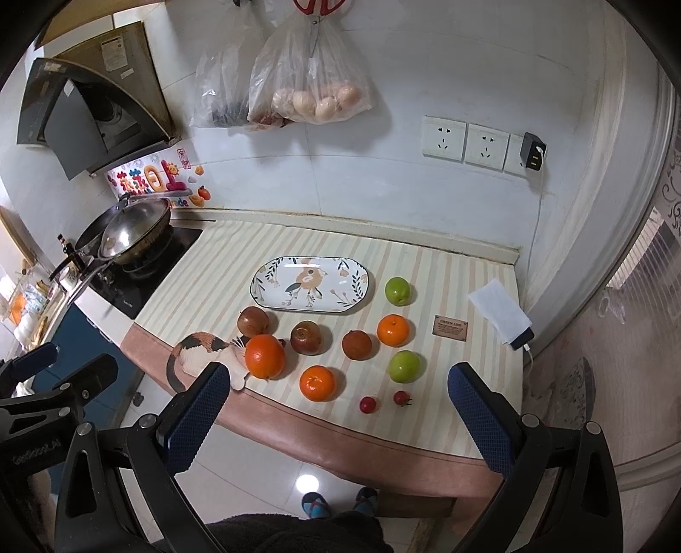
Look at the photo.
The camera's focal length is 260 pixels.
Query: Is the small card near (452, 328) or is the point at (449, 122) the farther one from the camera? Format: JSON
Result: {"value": "small card near (452, 328)"}
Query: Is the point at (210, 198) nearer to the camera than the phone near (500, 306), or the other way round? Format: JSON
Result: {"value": "phone near (500, 306)"}
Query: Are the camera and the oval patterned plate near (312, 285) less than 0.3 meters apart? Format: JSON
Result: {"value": false}
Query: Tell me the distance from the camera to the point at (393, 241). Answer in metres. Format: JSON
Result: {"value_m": 0.693}
